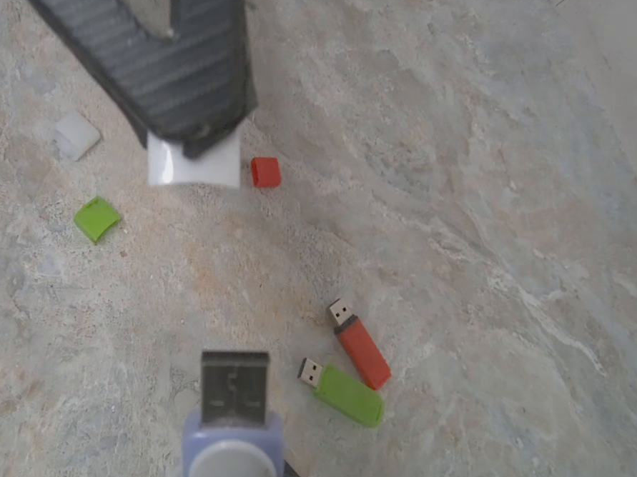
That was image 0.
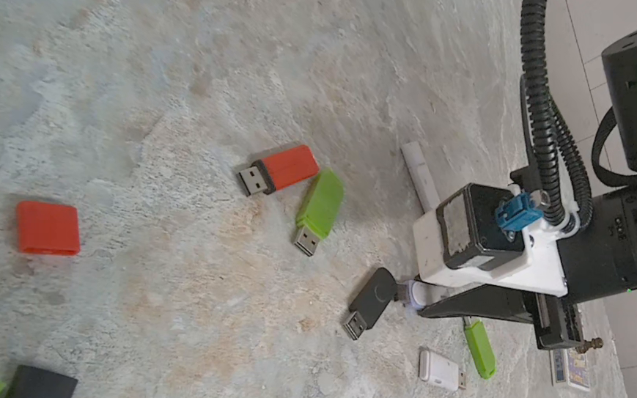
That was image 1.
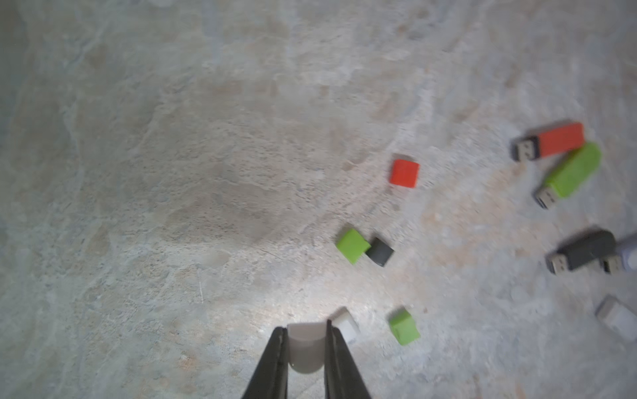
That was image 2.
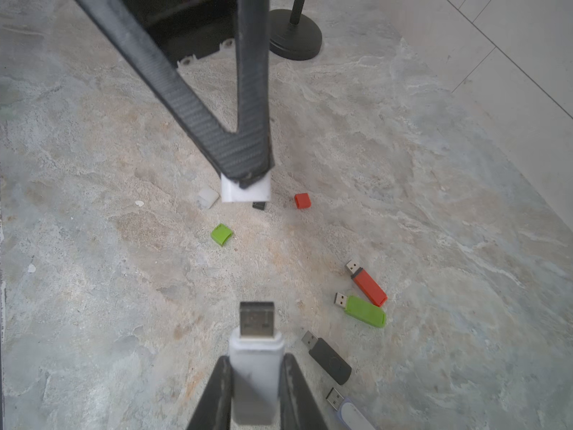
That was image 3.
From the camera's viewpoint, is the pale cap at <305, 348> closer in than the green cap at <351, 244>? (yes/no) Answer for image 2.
Yes.
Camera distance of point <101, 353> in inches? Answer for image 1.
Approximately 7.9 inches.
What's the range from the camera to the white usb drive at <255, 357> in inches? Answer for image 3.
Approximately 3.1 inches.
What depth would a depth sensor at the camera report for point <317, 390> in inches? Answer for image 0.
Approximately 11.1 inches.
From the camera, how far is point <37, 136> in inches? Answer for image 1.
Approximately 8.5 inches.
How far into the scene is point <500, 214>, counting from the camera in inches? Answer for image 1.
Approximately 9.0 inches.
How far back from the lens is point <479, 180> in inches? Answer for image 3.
Approximately 16.7 inches.
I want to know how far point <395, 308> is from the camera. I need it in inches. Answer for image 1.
Approximately 12.3 inches.
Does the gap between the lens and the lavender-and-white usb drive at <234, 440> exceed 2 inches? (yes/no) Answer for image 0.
Yes.
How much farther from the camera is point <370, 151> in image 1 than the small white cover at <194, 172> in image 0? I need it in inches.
10.6 inches.
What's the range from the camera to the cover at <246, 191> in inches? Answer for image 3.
Approximately 3.5 inches.
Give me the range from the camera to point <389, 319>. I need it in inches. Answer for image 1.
Approximately 12.0 inches.
